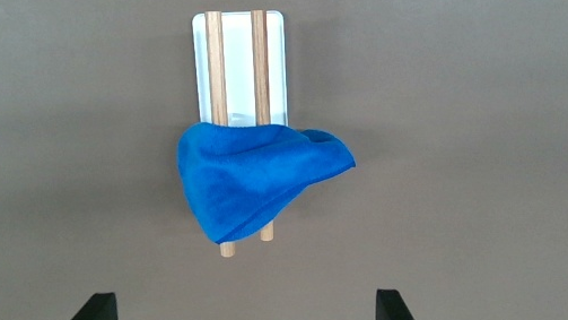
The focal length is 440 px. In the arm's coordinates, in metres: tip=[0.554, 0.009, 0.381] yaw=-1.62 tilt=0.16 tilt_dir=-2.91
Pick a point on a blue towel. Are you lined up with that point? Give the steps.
Blue towel: at (242, 173)
Where the gripper would land: (253, 133)
Error right in the picture: about -0.012 m
Error up in the picture: about -0.034 m
Picture right, in the arm's axes = (cos(yaw), sin(yaw)) = (cos(-1.62), sin(-1.62)) = (-0.049, -0.999)
Picture up, in the arm's axes = (-sin(yaw), cos(yaw)) = (0.999, -0.049)
Move = error right * picture right + error up * picture up = -0.012 * (-0.049, -0.999) + (-0.034) * (0.999, -0.049) = (-0.033, 0.014) m
Target = tip + move = (0.554, 0.009) + (-0.033, 0.014) = (0.521, 0.023) m
Distance to move = sqrt((-0.033)^2 + 0.014^2) = 0.036 m
Lined up (within 0.02 m)? 0.036 >= 0.02, so no
